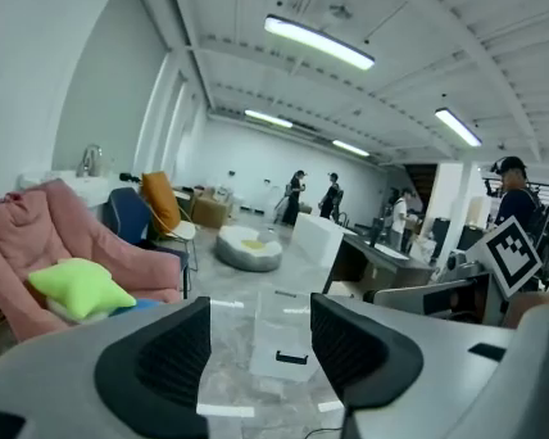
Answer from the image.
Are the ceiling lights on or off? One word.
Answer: On
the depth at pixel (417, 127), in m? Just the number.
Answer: 3.07
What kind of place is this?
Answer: A large indoor room with a shiny floor
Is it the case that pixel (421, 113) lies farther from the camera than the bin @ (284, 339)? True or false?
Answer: true
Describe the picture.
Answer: A wide-angle view past a black gripper shows a white-walled room with a pink armchair holding a bright green pillow, other chairs, desks, a black-and-white marker and several people in the background.
